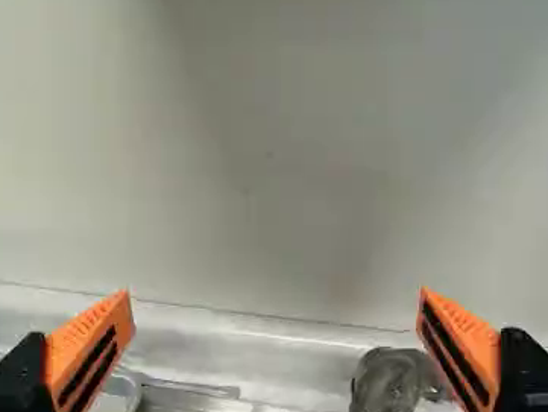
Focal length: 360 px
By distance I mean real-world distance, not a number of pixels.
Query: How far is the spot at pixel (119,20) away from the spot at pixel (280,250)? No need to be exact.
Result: Best guess: 0.22 m.
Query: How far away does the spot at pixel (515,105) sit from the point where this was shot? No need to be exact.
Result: Somewhere near 0.24 m.
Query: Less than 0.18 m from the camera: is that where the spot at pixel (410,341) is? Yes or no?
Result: no
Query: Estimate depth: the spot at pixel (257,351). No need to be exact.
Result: That's 0.41 m.
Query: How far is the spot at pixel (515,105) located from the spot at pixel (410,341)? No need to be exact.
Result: Around 0.25 m.
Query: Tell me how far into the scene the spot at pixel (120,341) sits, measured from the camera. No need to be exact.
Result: The camera is 0.17 m from the spot at pixel (120,341).
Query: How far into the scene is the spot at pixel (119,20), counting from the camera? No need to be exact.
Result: 0.24 m from the camera.
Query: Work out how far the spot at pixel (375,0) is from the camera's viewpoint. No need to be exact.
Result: About 0.22 m.
